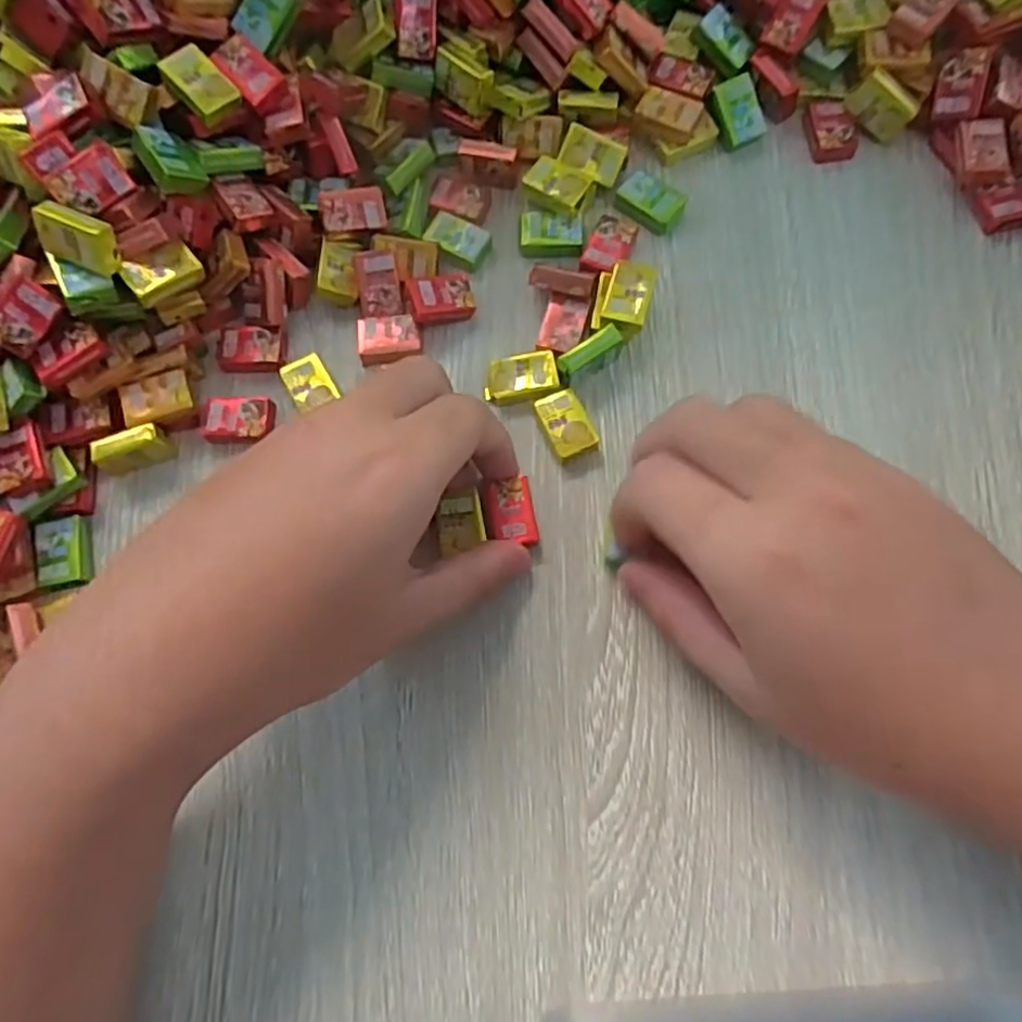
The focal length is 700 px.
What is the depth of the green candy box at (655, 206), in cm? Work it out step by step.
Endpoints: (621, 182), (679, 220)
True size ≈ 2.9 cm
Size in pixels = √((679 − 621)² + (220 − 182)²) = 69 px
Distance = focal length × true size / size in pixels = 700 × 2.9 / 69 = 29.4 cm
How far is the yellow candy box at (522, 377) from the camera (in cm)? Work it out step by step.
Endpoints: (484, 390), (559, 374)
True size ≈ 3.0 cm
Size in pixels = √((559 − 484)² + (390 − 374)²) = 77 px
Distance = focal length × true size / size in pixels = 700 × 3.0 / 77 = 27.3 cm
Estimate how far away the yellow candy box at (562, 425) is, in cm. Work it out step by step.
Endpoints: (551, 393), (580, 455)
True size ≈ 2.6 cm
Size in pixels = √((580 − 551)² + (455 − 393)²) = 68 px
Distance = focal length × true size / size in pixels = 700 × 2.6 / 68 = 26.8 cm
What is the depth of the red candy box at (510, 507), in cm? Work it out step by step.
Endpoints: (517, 476), (529, 548)
True size ≈ 2.7 cm
Size in pixels = √((529 − 517)² + (548 − 476)²) = 73 px
Distance = focal length × true size / size in pixels = 700 × 2.7 / 73 = 25.9 cm
